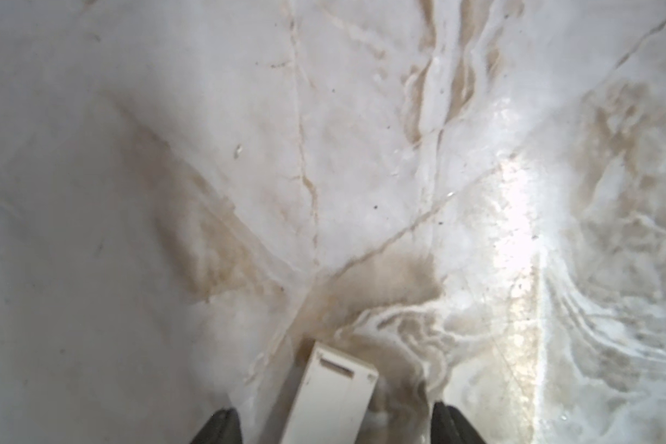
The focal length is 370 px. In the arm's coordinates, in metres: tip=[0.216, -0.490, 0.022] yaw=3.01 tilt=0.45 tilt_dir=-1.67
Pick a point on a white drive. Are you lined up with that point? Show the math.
White drive: pixel (318, 438)
Where the gripper would land: (340, 409)
Offset right in the image ≈ -0.006 m
Offset up in the image ≈ -0.008 m
Image right, in the arm's axes = (cos(yaw), sin(yaw)) = (cos(3.01), sin(3.01)) = (-0.991, 0.131)
Image up, in the arm's axes = (-sin(yaw), cos(yaw)) = (-0.131, -0.991)
Move = offset right × image right + offset up × image up = -0.006 × (-0.991, 0.131) + (-0.008) × (-0.131, -0.991) = (0.007, 0.007) m
New position = tip + move = (0.216, -0.490) + (0.007, 0.007) = (0.223, -0.483) m
Length of the move = √(0.007² + 0.007²) = 0.010 m
Lined up (within 0.02 m)? 0.010 < 0.02, so yes
